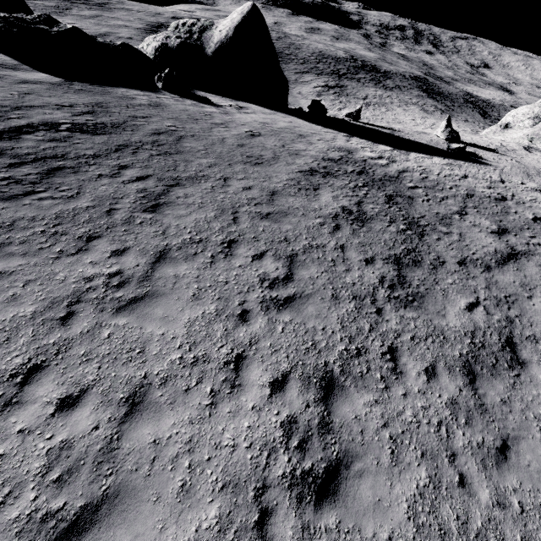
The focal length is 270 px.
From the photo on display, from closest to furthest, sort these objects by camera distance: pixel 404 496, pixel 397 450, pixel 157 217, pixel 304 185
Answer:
pixel 404 496 → pixel 397 450 → pixel 157 217 → pixel 304 185

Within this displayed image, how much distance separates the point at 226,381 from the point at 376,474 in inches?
136

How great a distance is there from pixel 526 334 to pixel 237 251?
9663 mm

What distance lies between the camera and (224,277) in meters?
8.00

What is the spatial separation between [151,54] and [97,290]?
83.6 feet

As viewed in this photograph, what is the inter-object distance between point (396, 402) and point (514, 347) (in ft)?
16.0

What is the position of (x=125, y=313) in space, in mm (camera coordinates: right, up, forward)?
(-3557, -1047, 6637)

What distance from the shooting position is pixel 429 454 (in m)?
5.69

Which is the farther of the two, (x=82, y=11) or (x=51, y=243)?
(x=82, y=11)

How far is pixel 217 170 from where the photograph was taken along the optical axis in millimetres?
12102

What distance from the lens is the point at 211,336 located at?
663 centimetres

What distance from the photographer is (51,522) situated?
406 cm

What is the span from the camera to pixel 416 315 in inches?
330

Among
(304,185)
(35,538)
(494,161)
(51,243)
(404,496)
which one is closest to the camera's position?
(35,538)

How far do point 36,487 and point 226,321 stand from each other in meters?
4.28

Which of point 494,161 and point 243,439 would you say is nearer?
point 243,439

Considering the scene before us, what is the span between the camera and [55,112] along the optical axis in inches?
494

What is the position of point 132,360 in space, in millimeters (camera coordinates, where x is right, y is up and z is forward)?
(-3012, -1962, 5895)

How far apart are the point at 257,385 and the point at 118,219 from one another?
6868 mm

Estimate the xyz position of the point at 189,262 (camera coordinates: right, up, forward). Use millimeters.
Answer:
(-2432, 242, 8148)

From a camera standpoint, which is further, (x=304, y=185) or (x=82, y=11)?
(x=82, y=11)

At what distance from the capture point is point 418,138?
2475 cm

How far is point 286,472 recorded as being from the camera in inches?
197
